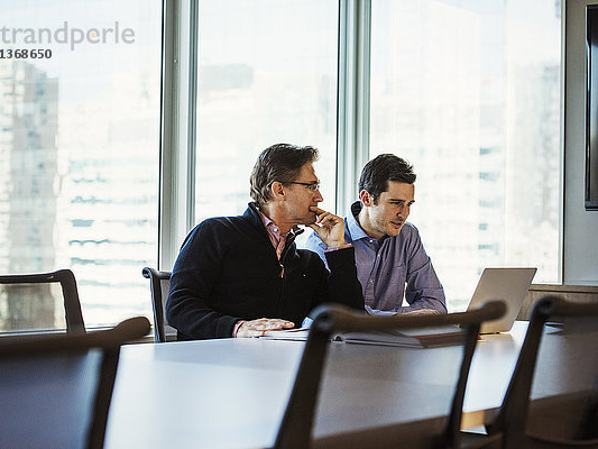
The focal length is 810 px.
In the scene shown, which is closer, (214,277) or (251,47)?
(214,277)

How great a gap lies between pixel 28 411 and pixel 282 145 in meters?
2.43

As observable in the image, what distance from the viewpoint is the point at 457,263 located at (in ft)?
16.5

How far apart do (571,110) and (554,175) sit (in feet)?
1.29

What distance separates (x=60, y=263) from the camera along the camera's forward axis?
3619 millimetres

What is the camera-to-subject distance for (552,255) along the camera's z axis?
15.7 feet

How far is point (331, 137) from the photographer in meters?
5.14

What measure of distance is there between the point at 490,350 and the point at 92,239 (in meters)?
2.11

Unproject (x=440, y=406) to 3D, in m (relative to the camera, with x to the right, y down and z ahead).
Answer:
(0.23, 0.29, 1.29)

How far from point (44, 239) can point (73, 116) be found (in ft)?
1.89

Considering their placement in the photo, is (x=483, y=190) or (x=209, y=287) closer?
(x=209, y=287)

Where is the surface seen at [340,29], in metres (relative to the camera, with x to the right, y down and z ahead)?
(0.27, -1.25, 5.20)

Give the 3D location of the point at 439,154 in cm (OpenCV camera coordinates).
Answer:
(88, -44, 510)

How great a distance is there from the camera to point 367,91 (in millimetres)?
5258

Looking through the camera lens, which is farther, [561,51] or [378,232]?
[561,51]

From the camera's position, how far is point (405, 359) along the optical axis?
1.54 metres

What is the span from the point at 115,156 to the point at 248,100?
95cm

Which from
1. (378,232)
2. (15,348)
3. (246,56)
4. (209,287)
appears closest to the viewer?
(15,348)

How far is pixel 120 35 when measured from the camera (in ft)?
12.7

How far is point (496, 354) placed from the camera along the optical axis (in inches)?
87.2

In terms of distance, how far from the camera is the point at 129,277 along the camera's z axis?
153 inches

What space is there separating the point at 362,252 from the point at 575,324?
7.49 ft

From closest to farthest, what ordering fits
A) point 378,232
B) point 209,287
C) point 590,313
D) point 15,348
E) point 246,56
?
point 15,348
point 590,313
point 209,287
point 378,232
point 246,56
